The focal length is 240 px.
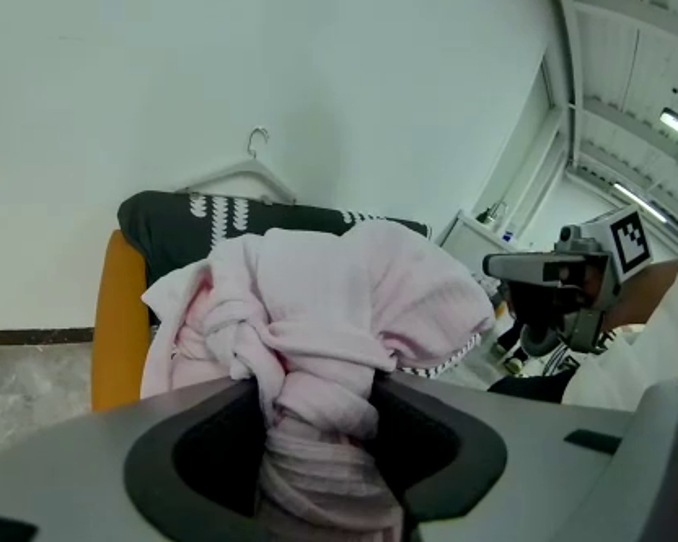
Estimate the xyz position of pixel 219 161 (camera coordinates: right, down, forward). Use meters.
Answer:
(-0.325, -0.301, 0.588)

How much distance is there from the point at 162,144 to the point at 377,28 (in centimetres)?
72.9

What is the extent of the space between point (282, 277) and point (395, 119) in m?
0.97

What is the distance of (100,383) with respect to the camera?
270 mm

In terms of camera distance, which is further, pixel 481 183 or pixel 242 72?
pixel 481 183

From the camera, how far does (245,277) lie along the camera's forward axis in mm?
97

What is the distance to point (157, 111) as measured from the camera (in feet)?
1.36

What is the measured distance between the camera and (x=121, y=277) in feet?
1.38

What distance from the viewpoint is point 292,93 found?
584 millimetres

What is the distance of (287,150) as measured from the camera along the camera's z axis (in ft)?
2.26

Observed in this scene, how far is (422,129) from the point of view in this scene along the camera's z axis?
3.088 feet

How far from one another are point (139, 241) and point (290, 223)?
1.503 ft

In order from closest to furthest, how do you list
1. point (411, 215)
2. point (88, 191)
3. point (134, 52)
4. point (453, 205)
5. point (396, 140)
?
1. point (134, 52)
2. point (88, 191)
3. point (396, 140)
4. point (411, 215)
5. point (453, 205)

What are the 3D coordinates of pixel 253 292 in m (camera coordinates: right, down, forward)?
(-0.035, 0.009, 0.096)

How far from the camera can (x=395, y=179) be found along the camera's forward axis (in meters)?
1.04

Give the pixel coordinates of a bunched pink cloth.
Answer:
(333, 301)

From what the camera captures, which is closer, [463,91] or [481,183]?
[463,91]

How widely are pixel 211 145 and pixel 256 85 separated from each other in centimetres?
20.3
